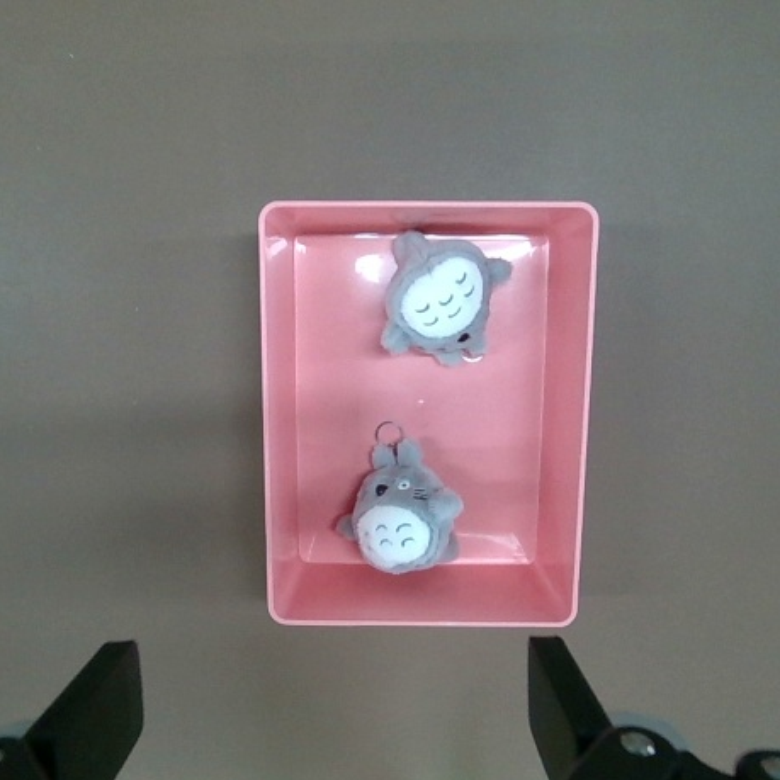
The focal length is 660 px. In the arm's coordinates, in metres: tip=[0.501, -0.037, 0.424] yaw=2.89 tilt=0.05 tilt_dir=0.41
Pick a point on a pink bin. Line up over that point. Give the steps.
Pink bin: pixel (276, 423)
Spot straight below the gripper: (380, 406)
Error right in the image ≈ -0.081 m
Error up in the image ≈ -0.003 m
Image right, in the arm's axes = (cos(yaw), sin(yaw)) = (cos(2.89), sin(2.89)) = (-0.969, 0.249)
Image up, in the arm's axes = (-sin(yaw), cos(yaw)) = (-0.249, -0.969)
Move = error right × image right + error up × image up = -0.081 × (-0.969, 0.249) + (-0.003) × (-0.249, -0.969) = (0.079, -0.017) m
New position = tip + move = (0.501, -0.037) + (0.079, -0.017) = (0.580, -0.054) m
Distance to move = √(0.079² + (-0.017)²) = 0.081 m
Already lined up (within 0.02 m)? 0.081 ≥ 0.02, so no
